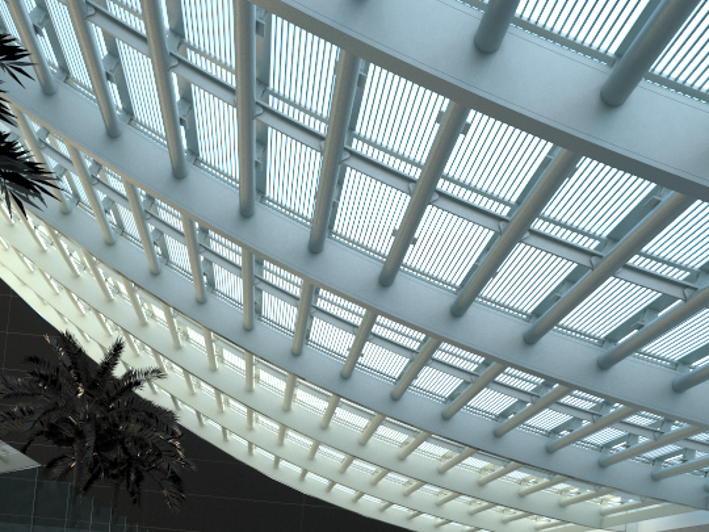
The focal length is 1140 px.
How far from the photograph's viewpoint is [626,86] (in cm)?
828

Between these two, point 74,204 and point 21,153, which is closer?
point 21,153

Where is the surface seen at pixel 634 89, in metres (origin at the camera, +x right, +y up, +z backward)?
(1.94, 1.18, -8.63)

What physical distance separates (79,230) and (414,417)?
6758mm

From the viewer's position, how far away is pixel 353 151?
1165 cm

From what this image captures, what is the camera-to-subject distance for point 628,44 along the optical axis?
8590mm

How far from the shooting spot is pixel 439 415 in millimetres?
20200

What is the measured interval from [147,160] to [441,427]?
801 cm

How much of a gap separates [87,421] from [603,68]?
66.4 feet

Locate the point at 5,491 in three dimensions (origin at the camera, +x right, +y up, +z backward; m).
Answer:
(-4.37, -2.76, -13.90)

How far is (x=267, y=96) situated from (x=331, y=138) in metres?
1.25

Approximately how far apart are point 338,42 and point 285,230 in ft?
19.5

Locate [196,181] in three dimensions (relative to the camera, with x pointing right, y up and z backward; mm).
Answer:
(-1955, 1009, -14585)

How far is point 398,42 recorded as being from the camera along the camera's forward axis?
338 inches

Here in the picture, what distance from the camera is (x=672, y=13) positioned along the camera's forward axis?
24.2ft

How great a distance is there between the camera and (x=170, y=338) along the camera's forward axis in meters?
26.3

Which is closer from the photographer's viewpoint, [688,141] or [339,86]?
[688,141]

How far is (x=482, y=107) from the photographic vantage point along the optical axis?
8653mm

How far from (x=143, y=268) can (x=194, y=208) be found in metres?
6.28

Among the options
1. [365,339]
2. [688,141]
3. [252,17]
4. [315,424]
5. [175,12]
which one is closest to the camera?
[688,141]

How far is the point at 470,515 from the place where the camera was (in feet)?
104

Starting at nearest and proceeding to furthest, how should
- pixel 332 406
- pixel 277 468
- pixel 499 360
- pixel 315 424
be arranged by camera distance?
pixel 499 360 → pixel 332 406 → pixel 315 424 → pixel 277 468

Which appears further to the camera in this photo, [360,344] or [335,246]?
[360,344]
